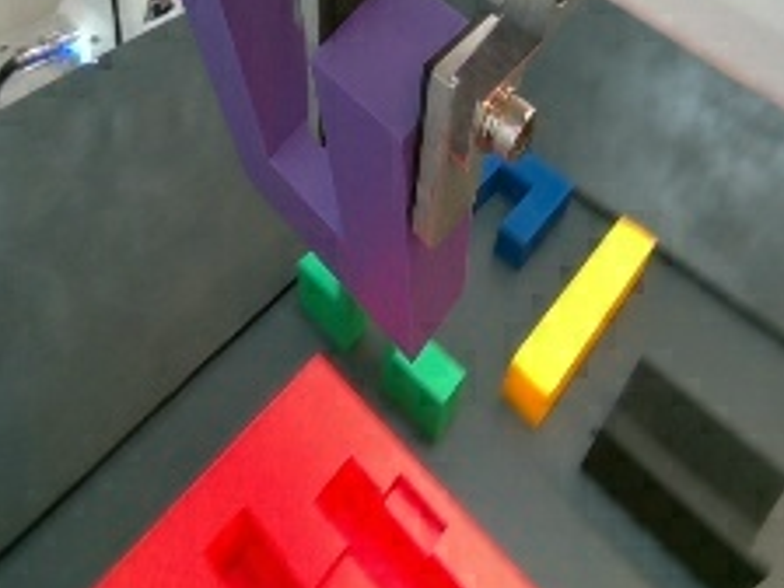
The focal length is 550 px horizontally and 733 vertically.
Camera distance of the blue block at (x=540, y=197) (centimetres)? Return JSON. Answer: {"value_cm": 57.1}
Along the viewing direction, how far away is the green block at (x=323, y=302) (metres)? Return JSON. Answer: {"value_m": 0.483}
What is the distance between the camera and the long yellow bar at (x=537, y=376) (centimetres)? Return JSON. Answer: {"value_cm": 44.4}
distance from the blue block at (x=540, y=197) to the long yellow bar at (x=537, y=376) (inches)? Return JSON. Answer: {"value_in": 7.1}
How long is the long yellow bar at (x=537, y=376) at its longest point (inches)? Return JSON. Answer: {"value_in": 8.0}
